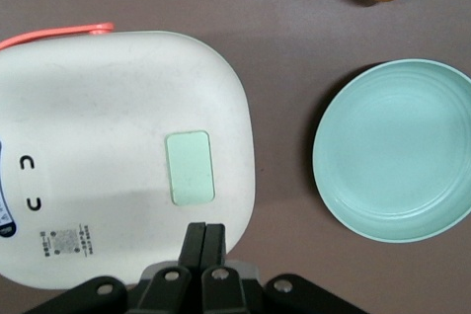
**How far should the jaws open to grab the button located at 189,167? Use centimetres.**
2.5 cm

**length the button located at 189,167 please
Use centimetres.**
4.4 cm

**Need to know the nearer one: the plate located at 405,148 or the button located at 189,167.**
the button

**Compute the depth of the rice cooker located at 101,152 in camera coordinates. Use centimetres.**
21.8 cm

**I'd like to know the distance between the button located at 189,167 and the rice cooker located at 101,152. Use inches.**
2.0 in

